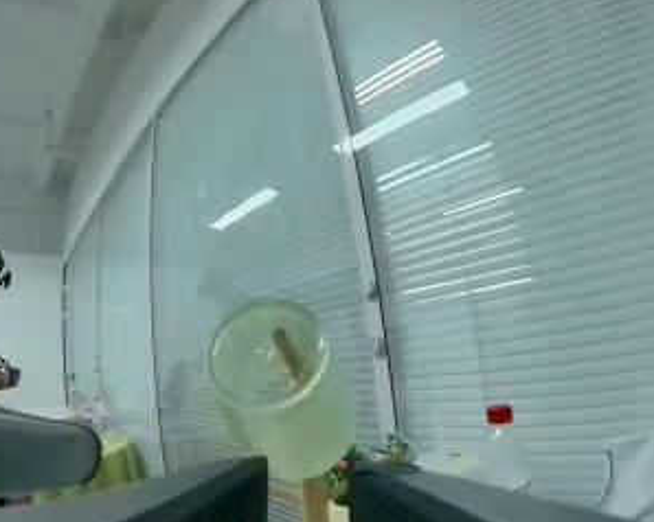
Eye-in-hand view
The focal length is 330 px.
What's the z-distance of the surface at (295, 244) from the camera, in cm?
78.5 cm

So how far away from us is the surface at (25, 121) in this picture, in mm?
2347 mm

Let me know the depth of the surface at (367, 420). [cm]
59.6 cm

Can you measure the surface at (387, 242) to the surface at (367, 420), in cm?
34.7 cm

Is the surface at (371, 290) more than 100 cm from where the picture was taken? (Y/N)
N

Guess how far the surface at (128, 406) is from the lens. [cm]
146.2 cm

